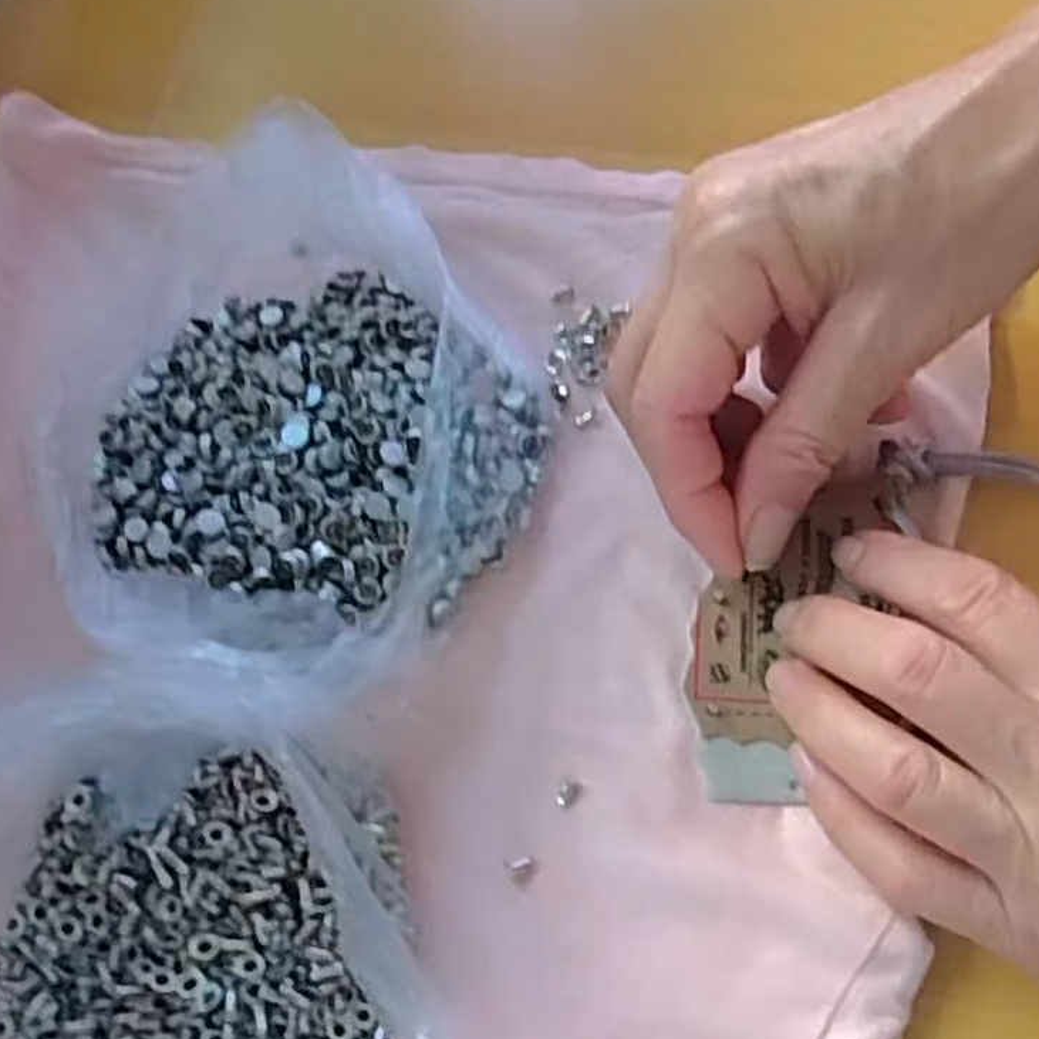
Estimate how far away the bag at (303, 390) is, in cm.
26.0
